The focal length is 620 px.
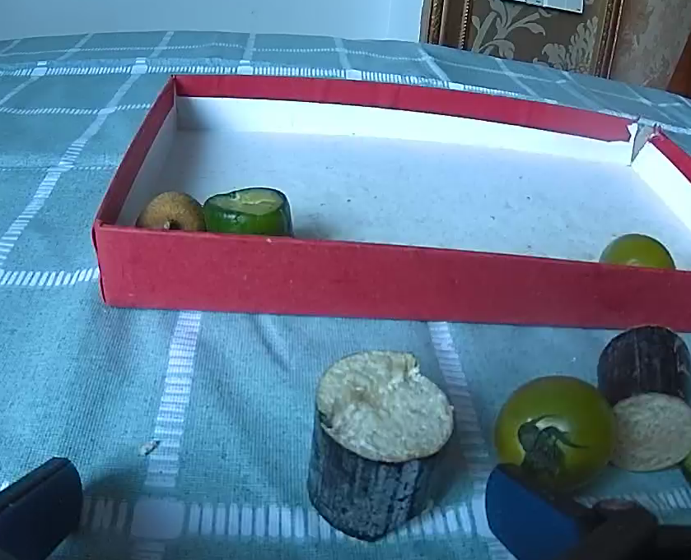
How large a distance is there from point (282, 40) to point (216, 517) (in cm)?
55.7

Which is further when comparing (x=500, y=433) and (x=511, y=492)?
(x=500, y=433)

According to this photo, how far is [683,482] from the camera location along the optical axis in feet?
0.553

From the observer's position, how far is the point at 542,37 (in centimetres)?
91.9

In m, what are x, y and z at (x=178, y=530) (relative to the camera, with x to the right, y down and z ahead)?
(-0.041, 0.062, 0.139)

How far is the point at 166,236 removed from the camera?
7.52 inches

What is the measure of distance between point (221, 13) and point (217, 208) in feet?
2.302

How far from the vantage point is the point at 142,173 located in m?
0.259

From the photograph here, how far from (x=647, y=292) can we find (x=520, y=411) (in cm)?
10.3

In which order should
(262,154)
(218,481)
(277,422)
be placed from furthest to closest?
1. (262,154)
2. (277,422)
3. (218,481)

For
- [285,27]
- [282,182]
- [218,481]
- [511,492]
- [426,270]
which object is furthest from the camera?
[285,27]

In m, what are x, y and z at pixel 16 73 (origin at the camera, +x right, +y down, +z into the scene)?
(-0.277, -0.184, 0.453)

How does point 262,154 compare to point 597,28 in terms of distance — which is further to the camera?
point 597,28

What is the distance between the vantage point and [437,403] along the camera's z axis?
14.9 cm

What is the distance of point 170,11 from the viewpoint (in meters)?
0.777

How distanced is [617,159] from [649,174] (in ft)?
0.084

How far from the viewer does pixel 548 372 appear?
208 millimetres

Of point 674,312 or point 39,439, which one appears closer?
point 39,439

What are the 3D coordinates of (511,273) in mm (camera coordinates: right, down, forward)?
(58, -3, 210)

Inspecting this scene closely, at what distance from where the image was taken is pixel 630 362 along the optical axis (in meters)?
0.173

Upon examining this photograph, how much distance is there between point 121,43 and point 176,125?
0.922ft

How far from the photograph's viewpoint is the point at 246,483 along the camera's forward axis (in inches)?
6.07

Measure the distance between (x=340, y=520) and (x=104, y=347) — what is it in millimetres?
100
